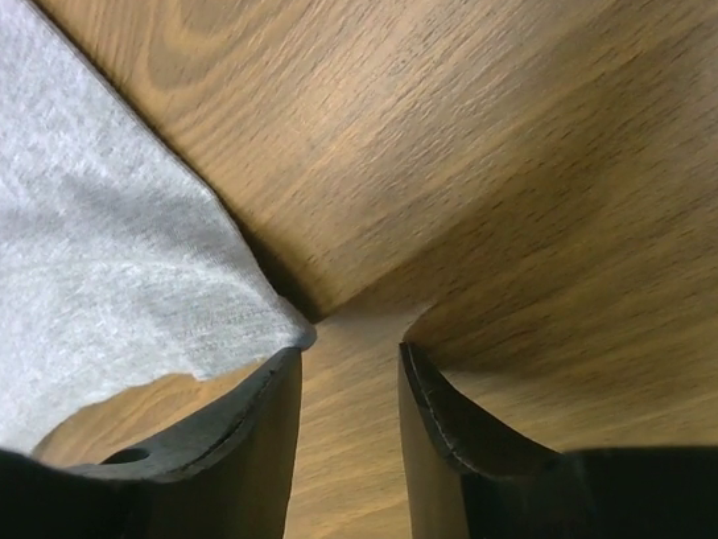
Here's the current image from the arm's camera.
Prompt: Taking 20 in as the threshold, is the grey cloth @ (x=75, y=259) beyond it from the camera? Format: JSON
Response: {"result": false}

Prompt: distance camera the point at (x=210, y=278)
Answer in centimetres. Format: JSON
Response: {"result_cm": 15.2}

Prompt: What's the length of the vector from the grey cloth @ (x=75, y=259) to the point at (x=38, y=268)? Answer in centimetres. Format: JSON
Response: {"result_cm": 4.1}

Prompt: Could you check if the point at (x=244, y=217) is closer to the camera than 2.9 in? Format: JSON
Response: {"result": false}

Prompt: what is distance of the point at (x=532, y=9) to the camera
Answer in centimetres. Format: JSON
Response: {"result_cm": 9.0}

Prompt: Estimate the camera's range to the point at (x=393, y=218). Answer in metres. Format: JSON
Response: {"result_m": 0.127}

